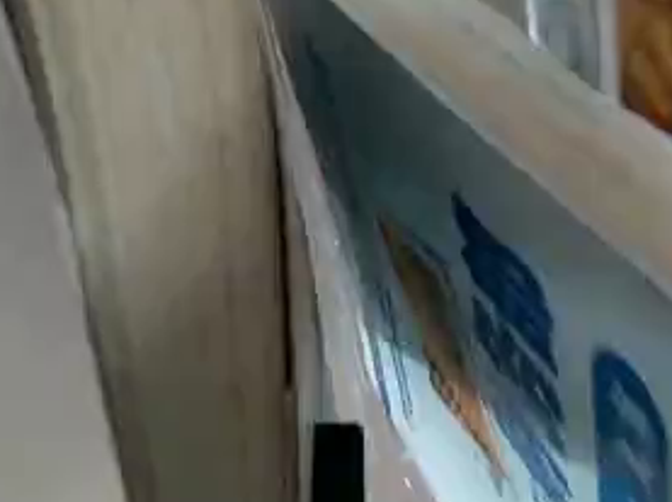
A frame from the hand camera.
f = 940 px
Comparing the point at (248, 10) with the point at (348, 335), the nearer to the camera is the point at (248, 10).
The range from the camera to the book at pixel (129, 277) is 0.09 m.
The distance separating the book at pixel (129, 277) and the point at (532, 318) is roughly 0.08 m.
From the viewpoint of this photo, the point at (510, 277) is 0.15 m away.
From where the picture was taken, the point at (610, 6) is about 0.14 m away.
